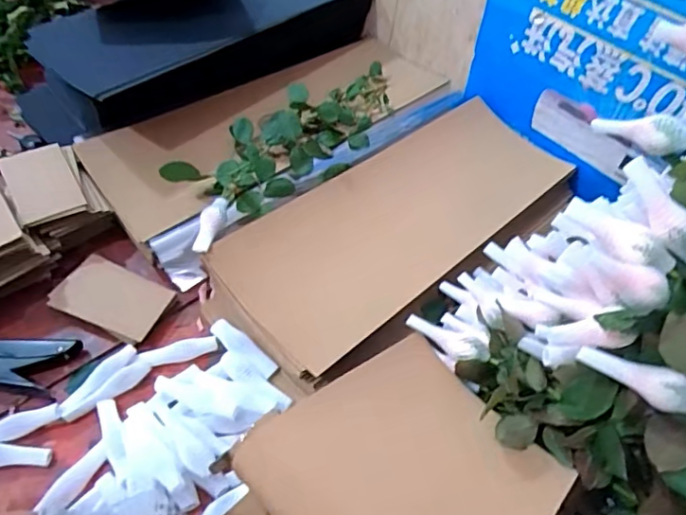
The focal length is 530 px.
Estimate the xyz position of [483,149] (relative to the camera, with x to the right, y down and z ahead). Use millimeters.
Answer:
(230, -178, 854)

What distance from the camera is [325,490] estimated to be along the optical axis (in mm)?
412

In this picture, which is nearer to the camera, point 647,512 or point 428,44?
point 647,512

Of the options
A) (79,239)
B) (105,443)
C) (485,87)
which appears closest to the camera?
(105,443)

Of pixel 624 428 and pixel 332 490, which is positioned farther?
pixel 624 428

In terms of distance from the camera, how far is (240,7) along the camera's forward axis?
906 millimetres

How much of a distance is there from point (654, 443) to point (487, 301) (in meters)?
0.21

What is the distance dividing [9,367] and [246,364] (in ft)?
0.91

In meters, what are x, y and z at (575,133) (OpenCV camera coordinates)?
(0.378, -0.201, 0.843)

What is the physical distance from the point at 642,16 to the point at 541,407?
0.52m

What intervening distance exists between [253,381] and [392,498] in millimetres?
255

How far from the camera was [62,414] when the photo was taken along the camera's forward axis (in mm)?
612

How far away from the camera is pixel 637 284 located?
399 millimetres

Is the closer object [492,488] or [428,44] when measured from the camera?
[492,488]

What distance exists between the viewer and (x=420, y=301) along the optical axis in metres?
0.67

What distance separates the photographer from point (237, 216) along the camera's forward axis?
76.3 cm

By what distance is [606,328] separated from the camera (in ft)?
1.32

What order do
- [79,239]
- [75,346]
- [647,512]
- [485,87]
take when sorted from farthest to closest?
1. [485,87]
2. [79,239]
3. [75,346]
4. [647,512]

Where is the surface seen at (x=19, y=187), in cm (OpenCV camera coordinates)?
(-48.2, -10.4, 79.9)

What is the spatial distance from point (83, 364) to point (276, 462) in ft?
1.18

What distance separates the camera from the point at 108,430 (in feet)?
1.99

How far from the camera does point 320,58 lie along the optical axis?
3.289 feet

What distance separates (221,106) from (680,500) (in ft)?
2.71
